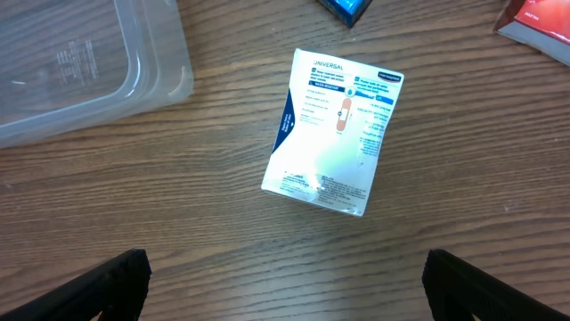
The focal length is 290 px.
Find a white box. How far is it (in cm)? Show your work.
Position in the image: (343, 90)
Edge pixels: (314, 203), (350, 60)
Span in pixels = √((350 − 314)² + (203 − 60)²) = 147 px
Physical span ≈ 10.6 cm
Depth = focal length × physical span ÷ span in pixels = 290 × 10.6 ÷ 147 = 20.9 cm
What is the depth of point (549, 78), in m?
0.220
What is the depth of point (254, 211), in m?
0.267
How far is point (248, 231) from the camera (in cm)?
27.0
